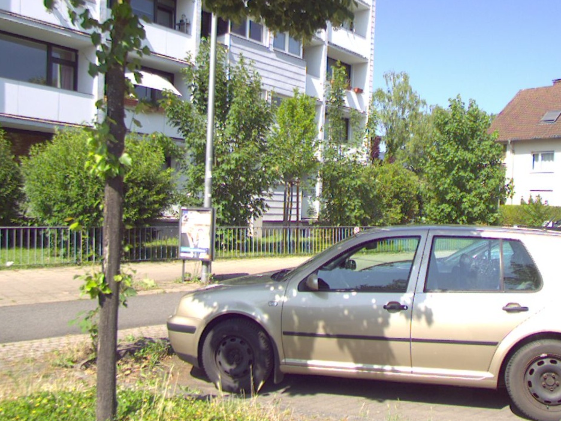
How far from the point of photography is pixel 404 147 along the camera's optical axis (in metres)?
65.3

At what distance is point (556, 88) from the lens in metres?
48.9

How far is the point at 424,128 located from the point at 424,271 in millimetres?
60079

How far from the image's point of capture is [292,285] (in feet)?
16.4

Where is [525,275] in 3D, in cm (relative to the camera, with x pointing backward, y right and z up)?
(-500, 205, -52)

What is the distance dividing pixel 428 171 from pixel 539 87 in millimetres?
28380

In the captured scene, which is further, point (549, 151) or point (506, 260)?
point (549, 151)

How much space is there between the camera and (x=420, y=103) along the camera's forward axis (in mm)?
65457

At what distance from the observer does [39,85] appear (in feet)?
55.0

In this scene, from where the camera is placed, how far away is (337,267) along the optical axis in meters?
6.29

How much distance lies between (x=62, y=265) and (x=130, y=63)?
9012mm

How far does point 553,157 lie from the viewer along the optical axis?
4416 centimetres

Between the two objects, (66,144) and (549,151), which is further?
(549,151)

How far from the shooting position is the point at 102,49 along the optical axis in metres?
3.59

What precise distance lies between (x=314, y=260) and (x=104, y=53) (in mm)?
2403

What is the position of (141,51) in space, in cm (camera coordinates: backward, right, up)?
(-369, -86, 95)

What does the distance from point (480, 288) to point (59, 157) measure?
10321mm

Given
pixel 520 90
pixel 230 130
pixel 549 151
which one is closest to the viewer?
pixel 230 130

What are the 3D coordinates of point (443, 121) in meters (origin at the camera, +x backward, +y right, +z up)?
(-27.96, 7.64, 3.99)

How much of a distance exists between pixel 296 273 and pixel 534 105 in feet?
158

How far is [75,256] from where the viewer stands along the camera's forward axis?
40.9 feet

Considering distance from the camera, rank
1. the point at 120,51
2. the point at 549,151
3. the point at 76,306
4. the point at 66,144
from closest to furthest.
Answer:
the point at 120,51, the point at 76,306, the point at 66,144, the point at 549,151
